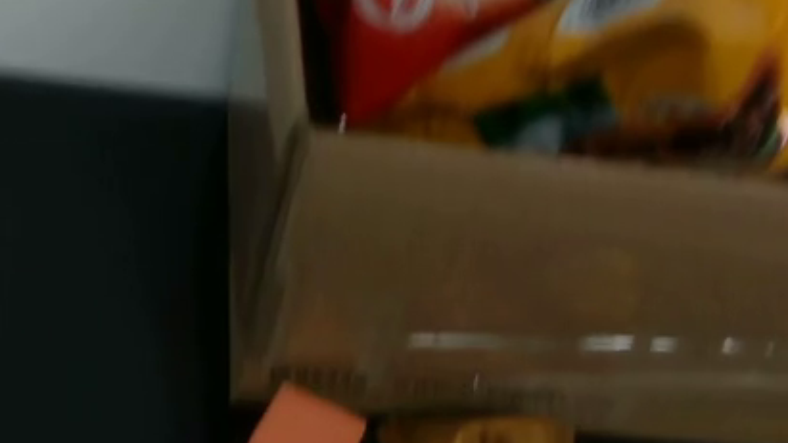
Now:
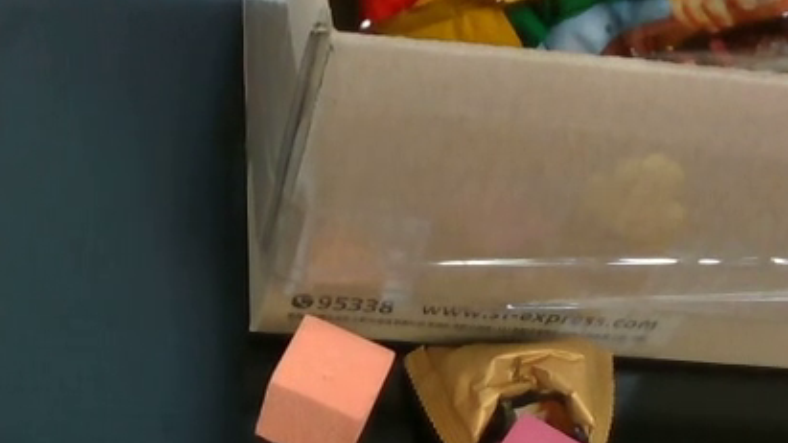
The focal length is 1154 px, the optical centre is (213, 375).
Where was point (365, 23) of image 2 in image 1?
[341, 124]
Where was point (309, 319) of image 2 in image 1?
[286, 388]
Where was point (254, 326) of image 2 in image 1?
[233, 395]
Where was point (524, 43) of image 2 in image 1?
[487, 143]
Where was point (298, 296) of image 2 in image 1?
[276, 367]
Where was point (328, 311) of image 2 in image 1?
[305, 381]
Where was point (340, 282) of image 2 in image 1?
[316, 355]
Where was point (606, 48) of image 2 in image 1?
[561, 151]
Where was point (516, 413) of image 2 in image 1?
out of view
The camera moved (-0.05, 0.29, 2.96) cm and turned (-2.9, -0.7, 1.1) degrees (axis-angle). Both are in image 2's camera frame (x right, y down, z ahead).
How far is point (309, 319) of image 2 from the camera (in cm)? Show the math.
Same point in image 1: (286, 388)
Lens distortion: small
Corrected for the turn = (286, 388) rotated by (2.9, 0.7, -1.1) degrees = (300, 328)
Disparity in x = 300 - 309 = -9 px, too small to triangulate
Depth ≈ 45.6 cm
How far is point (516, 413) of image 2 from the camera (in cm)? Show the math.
Same point in image 1: out of view, so can't triangulate
Depth ≈ 45.2 cm
